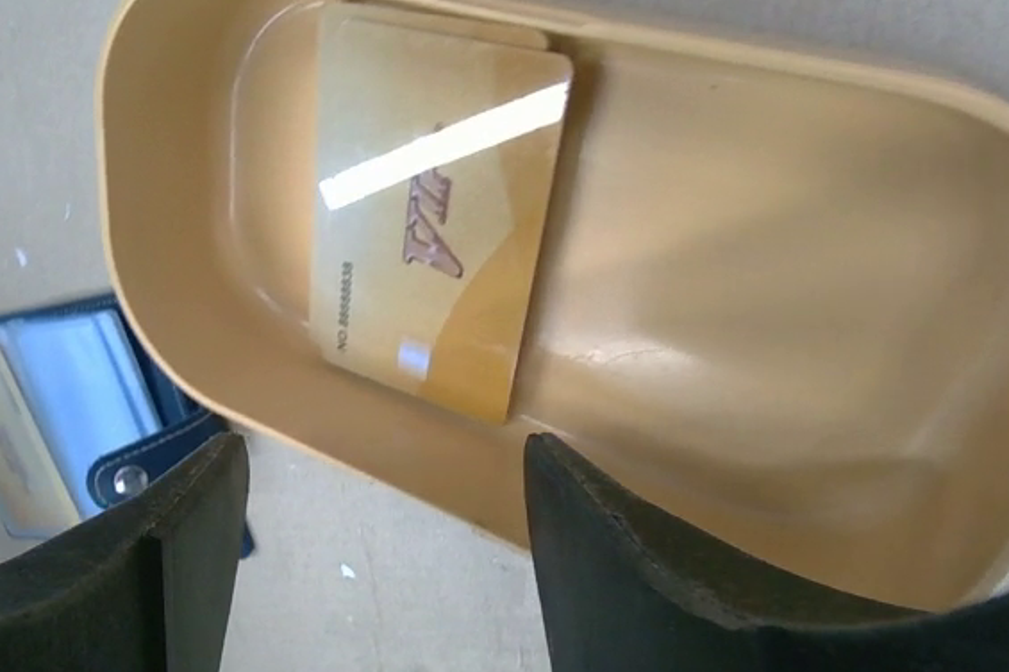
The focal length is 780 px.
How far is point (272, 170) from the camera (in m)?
0.20
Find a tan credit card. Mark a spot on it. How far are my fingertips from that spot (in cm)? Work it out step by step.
Where the fingertips would meet: at (384, 450), depth ≈ 15.0 cm
Tan credit card: at (438, 111), depth ≈ 16.4 cm
Forward = object depth − fingertip depth = 16.4 − 15.0 = 1.4 cm
Right of the fingertips ≈ 1.1 cm
Down from the fingertips ≈ -7.0 cm
Straight-line distance = √(forward² + right² + down²) = √(1.4² + 1.1² + (-7.0)²) = 7.2 cm
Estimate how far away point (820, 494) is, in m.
0.16
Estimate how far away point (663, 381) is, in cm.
17.3
